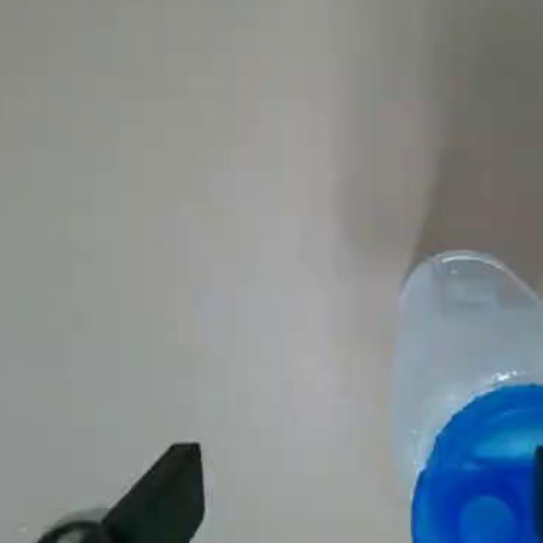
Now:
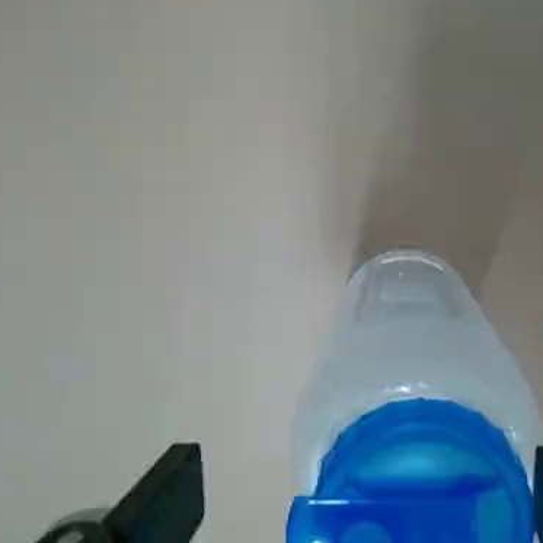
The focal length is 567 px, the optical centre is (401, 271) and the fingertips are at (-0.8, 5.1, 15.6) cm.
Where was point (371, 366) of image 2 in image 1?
[475, 355]
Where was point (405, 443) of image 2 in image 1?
[518, 424]
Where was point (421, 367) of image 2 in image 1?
[523, 357]
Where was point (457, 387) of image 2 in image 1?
out of view
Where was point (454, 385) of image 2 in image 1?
out of view
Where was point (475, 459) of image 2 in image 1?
out of view
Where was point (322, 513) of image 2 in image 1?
[444, 486]
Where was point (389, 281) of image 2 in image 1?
[453, 279]
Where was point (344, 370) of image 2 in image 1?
[446, 360]
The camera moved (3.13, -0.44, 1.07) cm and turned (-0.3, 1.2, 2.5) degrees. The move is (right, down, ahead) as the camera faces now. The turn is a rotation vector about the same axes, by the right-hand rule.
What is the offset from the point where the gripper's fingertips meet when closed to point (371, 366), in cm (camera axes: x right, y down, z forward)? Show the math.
In image 1: (475, 355)
Lens distortion: small
Without the rotation = (475, 355) rotated by (0.3, -1.2, -2.5) degrees = (466, 349)
Parallax in x = 466 - 371 = 95 px
Pixels from centre = 466 - 401 = 65 px
Depth = (focal length * move right - pixels from centre * move ahead) / parallax = (567 * 3.13 - 65 * 1.07) / 95 = (1774.71 - 69.55) / 95 = 1705.16 / 95 = 17.9 cm
Right of the camera = (x - centre x) * depth / focal length = (371 - 401) * 17.9 / 567 = -0.9 cm
Down from the camera = (y - centre y) * depth / focal length = (366 - 271) * 17.9 / 567 = 3.0 cm
From the fingertips = (right, down, depth) - fingertips = (-0.9, 3.0, 17.9) - (-0.8, 5.1, 15.6) = (-0.1, -2.1, 2.3) cm
Between the fingers? no
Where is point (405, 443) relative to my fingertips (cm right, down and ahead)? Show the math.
In image 1: (518, 424)
Lens distortion: small
Without the rotation = (518, 424) rotated by (0.3, -1.2, -2.5) degrees = (512, 415)
Parallax in x = 512 - 405 = 107 px
Pixels from centre = 512 - 401 = 111 px
Depth = (focal length * move right - pixels from centre * move ahead) / parallax = (567 * 3.13 - 111 * 1.07) / 107 = (1774.71 - 118.77) / 107 = 1655.94 / 107 = 15.5 cm
Right of the camera = (x - centre x) * depth / focal length = (405 - 401) * 15.5 / 567 = 0.1 cm
Down from the camera = (y - centre y) * depth / focal length = (443 - 271) * 15.5 / 567 = 4.7 cm
From the fingertips = (right, down, depth) - fingertips = (0.1, 4.7, 15.5) - (-0.8, 5.1, 15.6) = (0.9, -0.4, -0.1) cm
Between the fingers? yes
